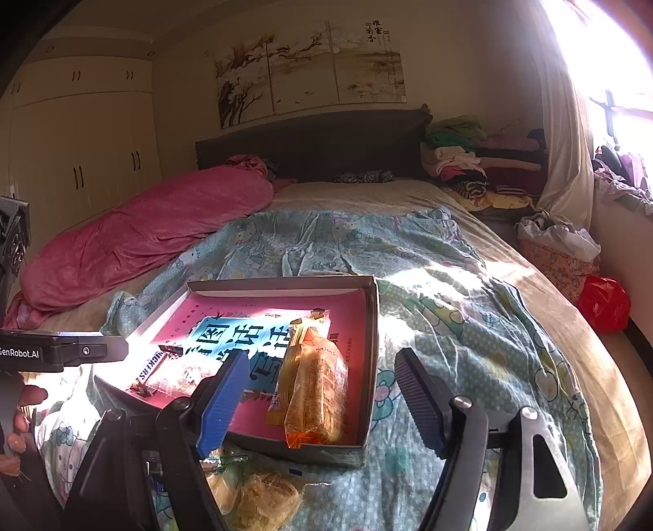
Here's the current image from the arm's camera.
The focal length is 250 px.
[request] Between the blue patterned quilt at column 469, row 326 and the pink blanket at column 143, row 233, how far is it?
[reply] 0.793 metres
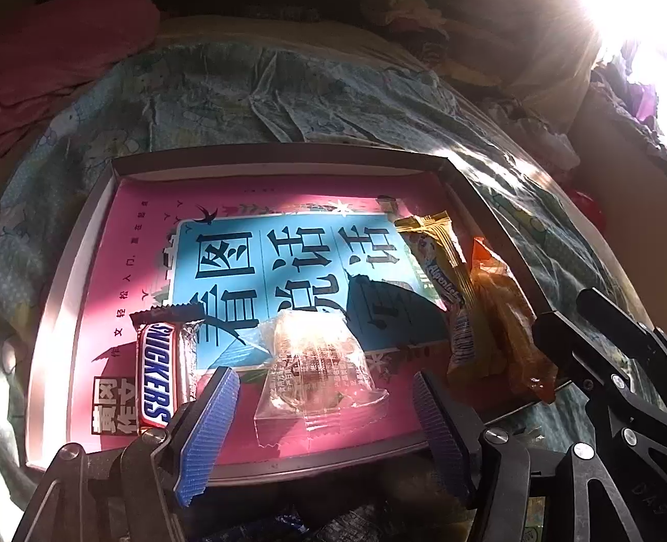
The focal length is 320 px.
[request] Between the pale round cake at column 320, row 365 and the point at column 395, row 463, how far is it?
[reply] 0.055 metres
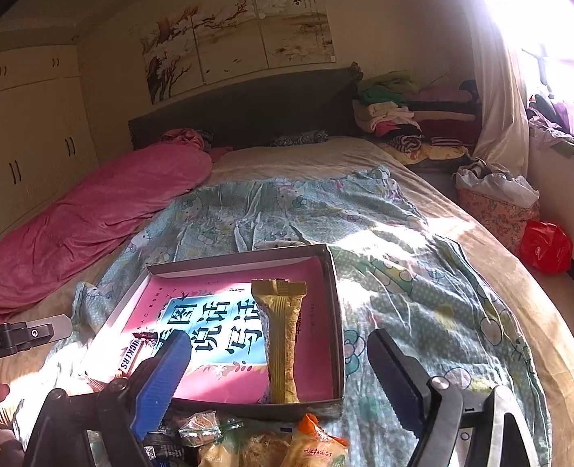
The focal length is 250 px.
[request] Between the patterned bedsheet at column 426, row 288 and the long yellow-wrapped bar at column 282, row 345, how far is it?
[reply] 0.190 metres
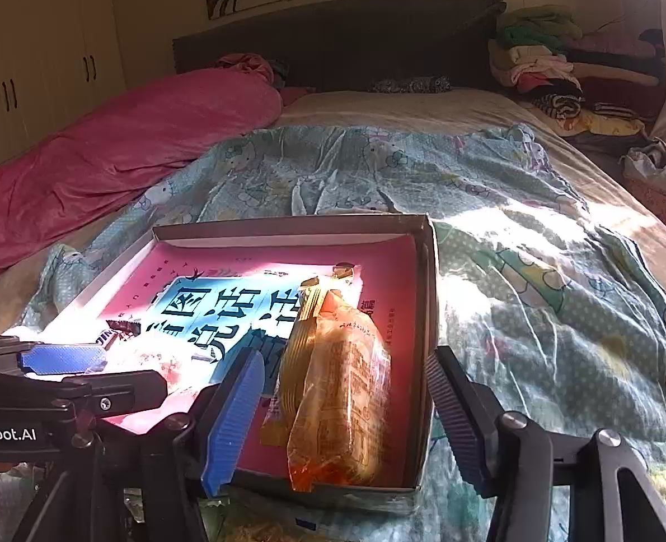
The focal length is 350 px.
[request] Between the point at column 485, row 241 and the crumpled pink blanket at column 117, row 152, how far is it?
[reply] 0.723 metres
